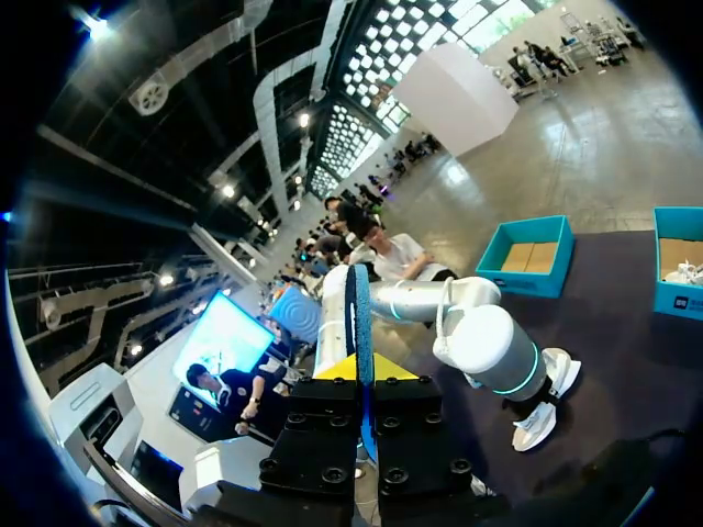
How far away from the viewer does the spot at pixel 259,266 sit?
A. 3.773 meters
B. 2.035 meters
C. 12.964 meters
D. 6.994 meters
D
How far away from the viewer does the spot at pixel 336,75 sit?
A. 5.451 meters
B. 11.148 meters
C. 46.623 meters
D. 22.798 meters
A
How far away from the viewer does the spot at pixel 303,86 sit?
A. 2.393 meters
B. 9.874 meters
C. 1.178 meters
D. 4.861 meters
D
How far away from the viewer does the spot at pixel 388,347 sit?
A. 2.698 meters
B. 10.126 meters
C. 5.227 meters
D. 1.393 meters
A
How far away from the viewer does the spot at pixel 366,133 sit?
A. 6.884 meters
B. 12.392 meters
A
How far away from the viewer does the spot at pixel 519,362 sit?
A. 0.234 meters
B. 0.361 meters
A
